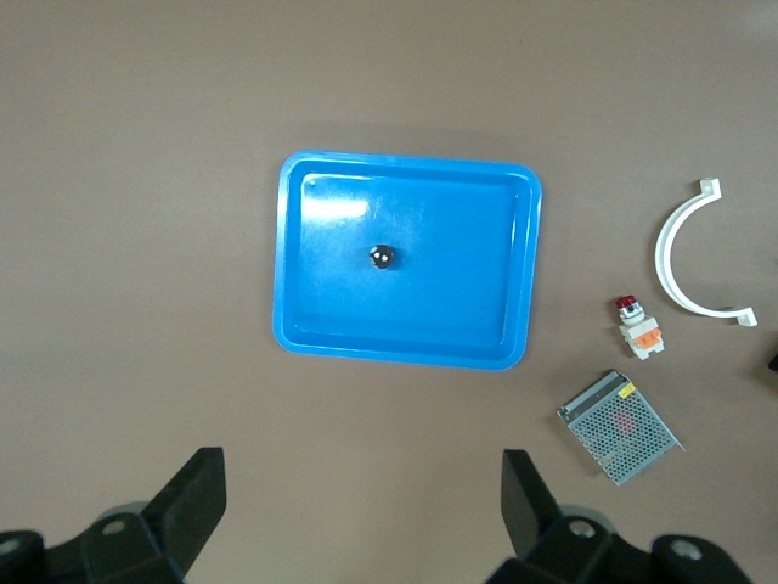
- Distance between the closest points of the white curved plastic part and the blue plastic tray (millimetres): 155
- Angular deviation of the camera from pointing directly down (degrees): 7
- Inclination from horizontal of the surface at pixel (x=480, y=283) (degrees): 1
